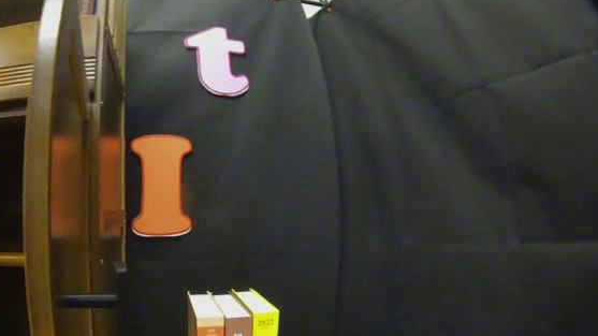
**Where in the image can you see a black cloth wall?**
x=425, y=199

